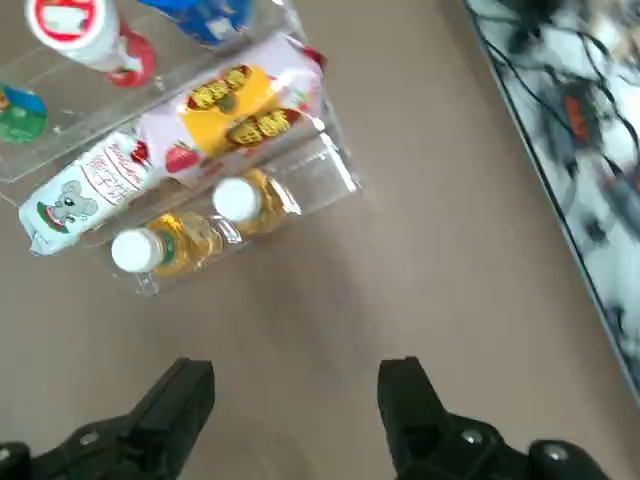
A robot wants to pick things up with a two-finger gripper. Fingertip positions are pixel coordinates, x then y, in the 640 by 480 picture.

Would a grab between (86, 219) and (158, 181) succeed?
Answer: No

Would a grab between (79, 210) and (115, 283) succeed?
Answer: No

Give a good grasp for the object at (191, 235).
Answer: [[148, 217], [156, 279]]

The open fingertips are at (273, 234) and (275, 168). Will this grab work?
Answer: No

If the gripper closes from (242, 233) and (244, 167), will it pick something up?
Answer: Yes

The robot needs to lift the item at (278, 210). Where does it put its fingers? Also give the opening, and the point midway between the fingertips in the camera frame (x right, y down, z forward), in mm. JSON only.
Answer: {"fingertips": [[233, 240], [255, 161]], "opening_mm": 78, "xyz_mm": [-75, -41, 371]}

